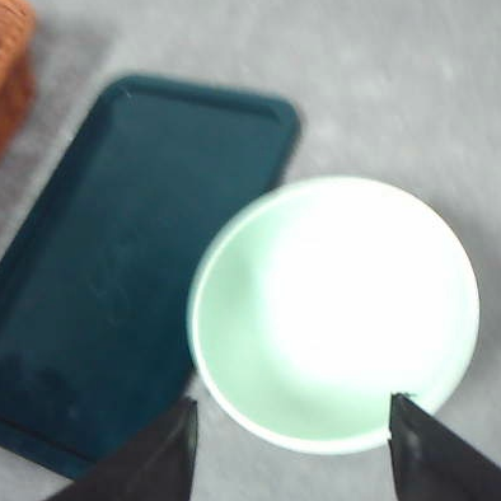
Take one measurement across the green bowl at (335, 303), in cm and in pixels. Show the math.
True size: about 13.6 cm
Edges: (209, 390), (455, 237)
Size in pixels = sqrt((455 - 209)^2 + (390 - 237)^2) = 290 px
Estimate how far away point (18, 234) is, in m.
0.395
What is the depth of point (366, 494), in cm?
28.9
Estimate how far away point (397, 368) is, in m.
0.310
